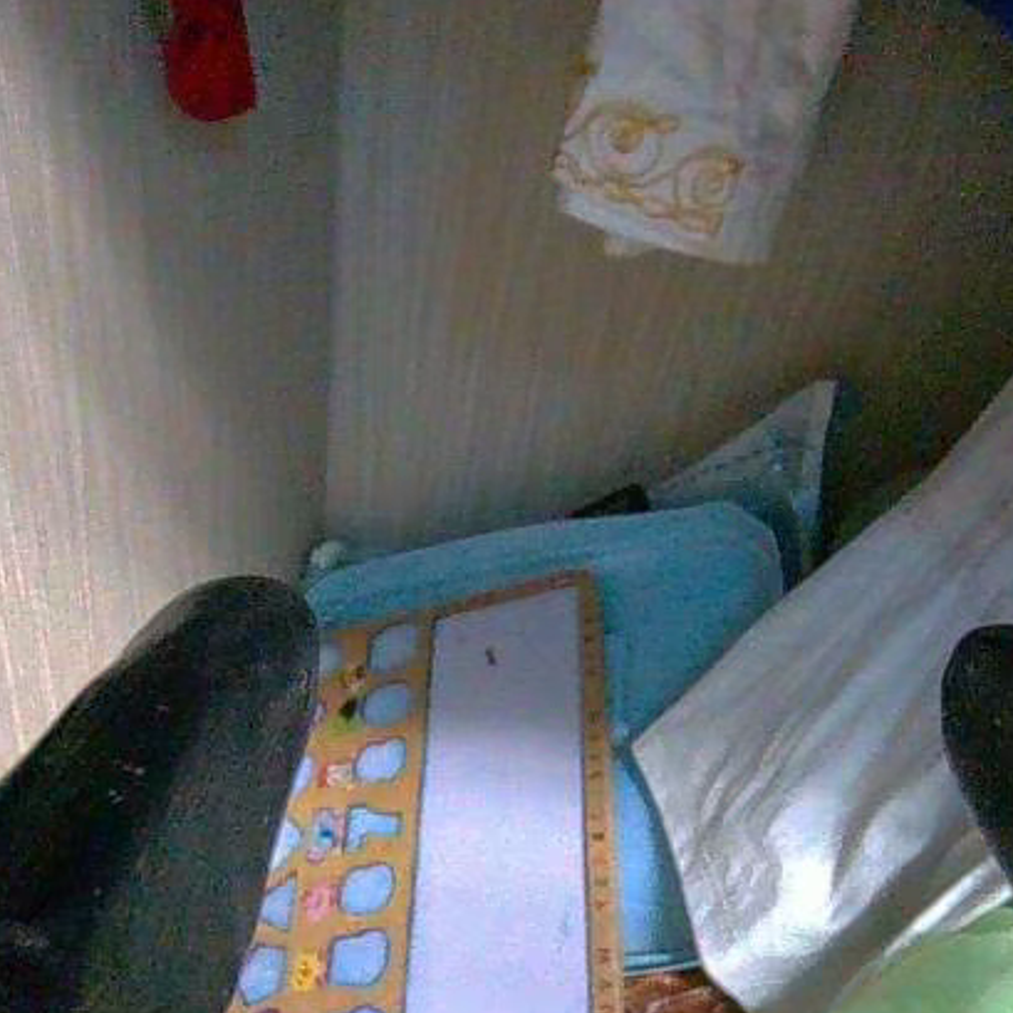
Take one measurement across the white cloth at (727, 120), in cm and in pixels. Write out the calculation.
Real size: about 7.3 cm
Opposite edges: (589, 80), (805, 144)
Apparent size = sqrt((805 - 589)^2 + (144 - 80)^2) = 225 px
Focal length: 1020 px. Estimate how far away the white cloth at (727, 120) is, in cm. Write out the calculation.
Distance = focal length * real size / apparent size = 1020 * 7.3 / 225 = 33.1 cm
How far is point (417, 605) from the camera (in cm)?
59.0
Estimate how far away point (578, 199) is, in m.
0.336
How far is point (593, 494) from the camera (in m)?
0.618
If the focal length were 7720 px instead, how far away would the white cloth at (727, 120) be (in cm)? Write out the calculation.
Distance = focal length * real size / apparent size = 7720 * 7.3 / 225 = 250.5 cm
